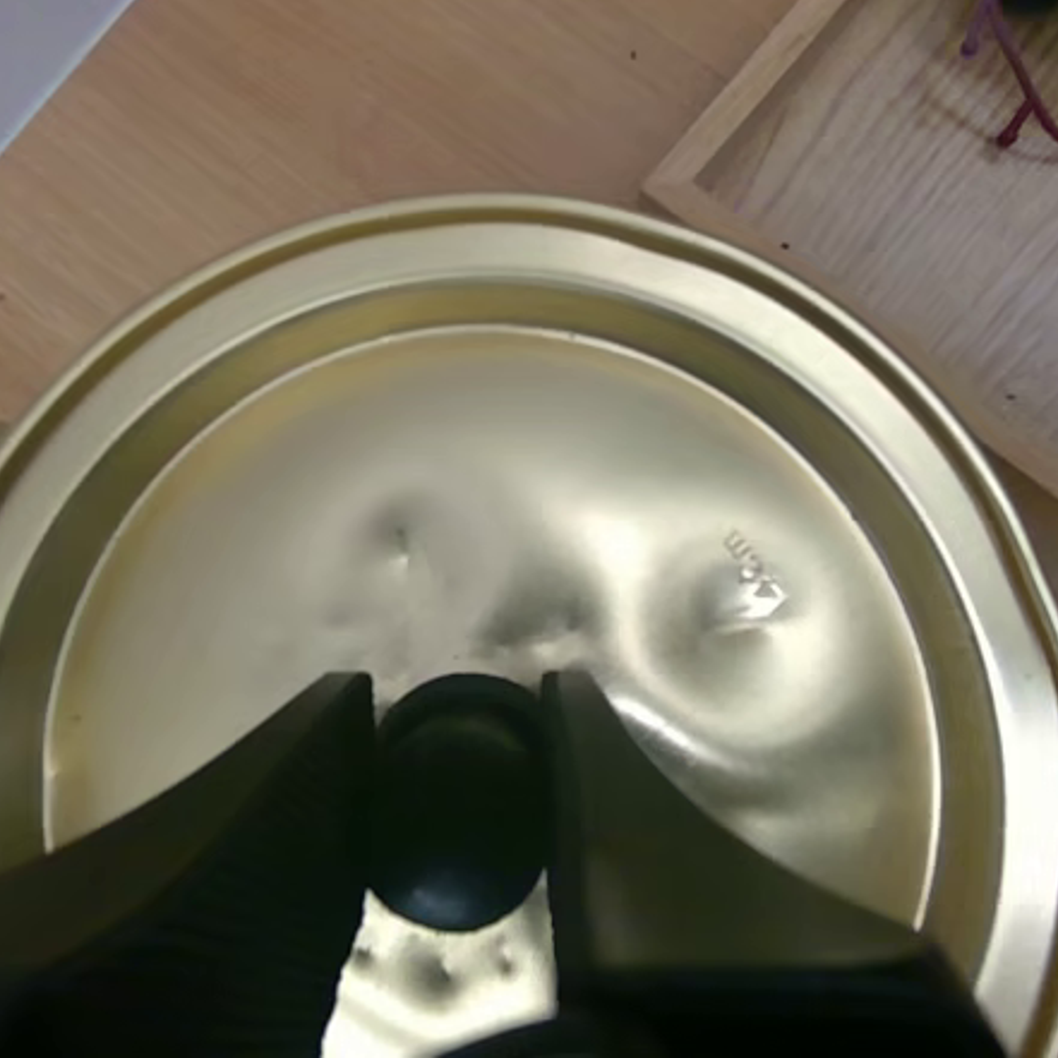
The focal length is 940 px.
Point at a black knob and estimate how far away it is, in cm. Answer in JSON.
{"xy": [464, 797], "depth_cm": 11.5}
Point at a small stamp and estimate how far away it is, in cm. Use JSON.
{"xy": [756, 598], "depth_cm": 13.8}
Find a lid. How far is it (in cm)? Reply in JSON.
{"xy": [567, 509], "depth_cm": 14.1}
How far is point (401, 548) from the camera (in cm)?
14.2
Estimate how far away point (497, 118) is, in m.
0.23
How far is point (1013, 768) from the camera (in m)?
0.13
